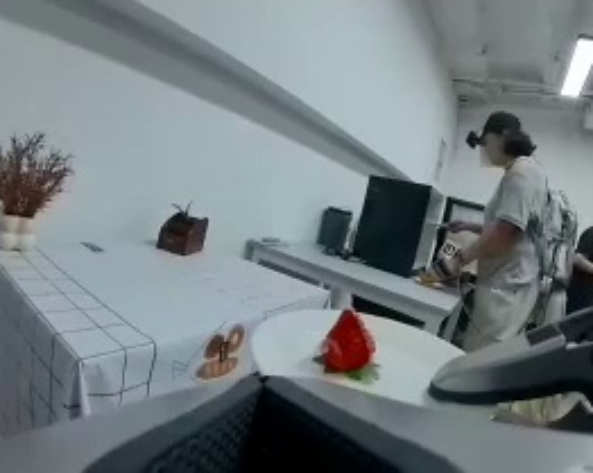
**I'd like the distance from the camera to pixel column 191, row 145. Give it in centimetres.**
Pixel column 191, row 145 sits about 124.4 centimetres away.

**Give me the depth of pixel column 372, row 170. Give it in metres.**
About 2.784 metres from the camera.

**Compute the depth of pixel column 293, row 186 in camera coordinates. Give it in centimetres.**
Around 187.5 centimetres.

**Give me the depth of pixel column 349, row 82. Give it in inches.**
Estimated at 73.0 inches.

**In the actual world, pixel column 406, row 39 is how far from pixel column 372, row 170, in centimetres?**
That's roughly 111.7 centimetres.

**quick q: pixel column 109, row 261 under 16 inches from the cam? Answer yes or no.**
No

